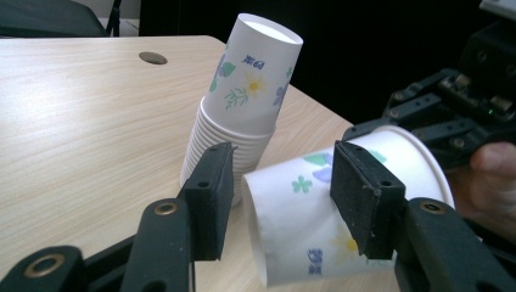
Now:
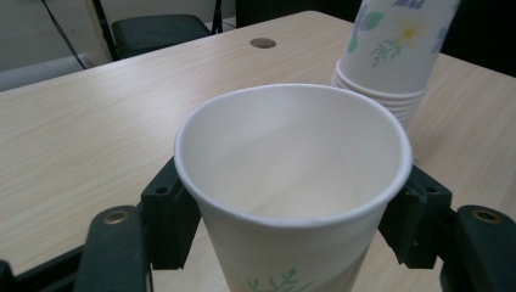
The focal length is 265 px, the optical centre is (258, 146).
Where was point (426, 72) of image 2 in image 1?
[270, 120]
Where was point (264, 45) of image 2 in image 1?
[154, 61]
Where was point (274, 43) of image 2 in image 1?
[165, 60]
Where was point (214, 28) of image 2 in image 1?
[110, 26]
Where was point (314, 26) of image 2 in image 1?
[210, 51]
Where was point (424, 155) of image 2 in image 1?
hidden
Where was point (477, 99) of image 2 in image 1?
[329, 140]
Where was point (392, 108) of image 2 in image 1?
[242, 147]
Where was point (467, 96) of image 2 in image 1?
[322, 137]
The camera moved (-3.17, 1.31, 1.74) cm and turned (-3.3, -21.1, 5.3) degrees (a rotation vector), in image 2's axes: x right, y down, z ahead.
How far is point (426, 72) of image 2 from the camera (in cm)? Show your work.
In image 1: (270, 120)
Lens distortion: small
Without the rotation = (270, 120) rotated by (3.3, 21.1, -5.3) degrees = (371, 95)
Parallax in x = 371 - 426 = -55 px
Pixels from centre = 371 - 258 = 113 px
Depth = (focal length * move right - pixels from centre * move ahead) / parallax = (265 * (-3.17) - 113 * 1.74) / (-55) = (-840.05 - 196.62) / (-55) = -1036.67 / (-55) = 18.8 cm
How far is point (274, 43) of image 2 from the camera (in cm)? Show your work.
In image 1: (165, 60)
Lens distortion: small
Without the rotation = (165, 60) rotated by (3.3, 21.1, -5.3) degrees = (257, 53)
Parallax in x = 257 - 274 = -17 px
Pixels from centre = 257 - 258 = -1 px
Depth = (focal length * move right - pixels from centre * move ahead) / parallax = (265 * (-3.17) - (-1) * 1.74) / (-17) = (-840.05 - (-1.74)) / (-17) = -838.31 / (-17) = 49.3 cm
